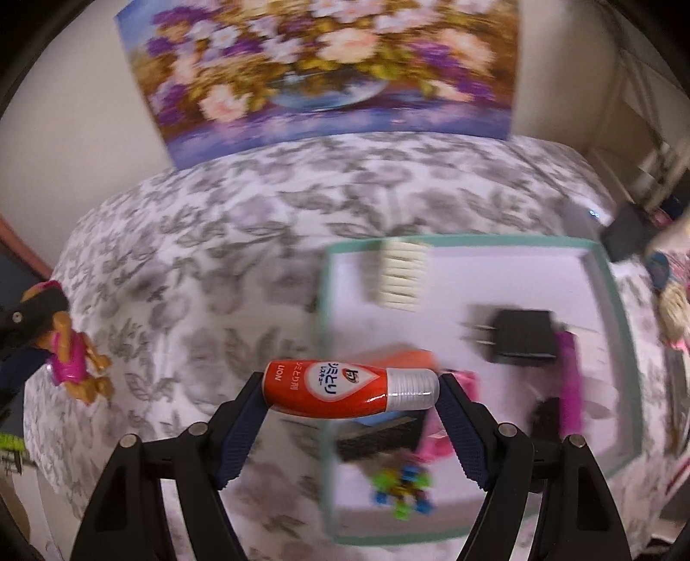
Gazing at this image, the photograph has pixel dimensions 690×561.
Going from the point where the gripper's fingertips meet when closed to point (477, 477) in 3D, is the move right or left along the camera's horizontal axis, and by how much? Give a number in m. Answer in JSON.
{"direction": "right", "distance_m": 0.037}

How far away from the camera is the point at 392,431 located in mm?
164

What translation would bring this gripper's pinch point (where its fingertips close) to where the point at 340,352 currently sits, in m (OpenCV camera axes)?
(-0.008, 0.002, 0.078)

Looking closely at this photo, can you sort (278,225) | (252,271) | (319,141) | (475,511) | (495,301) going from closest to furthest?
(475,511) → (495,301) → (252,271) → (278,225) → (319,141)

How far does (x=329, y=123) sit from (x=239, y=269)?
0.258 metres

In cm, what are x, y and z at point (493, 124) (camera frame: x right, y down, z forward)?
(21.9, -27.5, 29.1)

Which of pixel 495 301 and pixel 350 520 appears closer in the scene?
pixel 350 520

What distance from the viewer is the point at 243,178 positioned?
0.325 metres

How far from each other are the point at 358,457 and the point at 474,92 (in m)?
0.451

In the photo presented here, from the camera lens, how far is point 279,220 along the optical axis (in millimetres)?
278

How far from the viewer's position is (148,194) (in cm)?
37.4

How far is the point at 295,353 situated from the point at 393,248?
0.380 ft

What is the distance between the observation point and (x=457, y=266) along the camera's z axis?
0.739 ft

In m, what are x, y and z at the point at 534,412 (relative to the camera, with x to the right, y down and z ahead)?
(0.146, 0.085, 0.159)

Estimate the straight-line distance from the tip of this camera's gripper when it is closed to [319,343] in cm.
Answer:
9.0

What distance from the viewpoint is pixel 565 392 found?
0.435 ft

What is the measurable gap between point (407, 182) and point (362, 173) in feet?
0.186

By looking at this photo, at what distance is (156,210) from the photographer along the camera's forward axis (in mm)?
341

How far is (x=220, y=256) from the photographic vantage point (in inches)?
10.43

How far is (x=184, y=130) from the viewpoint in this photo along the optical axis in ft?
1.037

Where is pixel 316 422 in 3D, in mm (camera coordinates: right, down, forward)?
(-26, 91, 190)

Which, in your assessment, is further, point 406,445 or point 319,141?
point 319,141

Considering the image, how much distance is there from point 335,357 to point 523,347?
14.6cm

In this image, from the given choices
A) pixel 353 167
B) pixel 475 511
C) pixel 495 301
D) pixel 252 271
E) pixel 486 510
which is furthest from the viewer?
pixel 353 167

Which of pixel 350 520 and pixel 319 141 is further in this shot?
pixel 319 141

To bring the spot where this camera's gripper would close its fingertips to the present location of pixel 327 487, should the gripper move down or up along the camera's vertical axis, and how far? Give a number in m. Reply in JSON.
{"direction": "down", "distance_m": 0.087}

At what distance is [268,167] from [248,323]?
0.234m
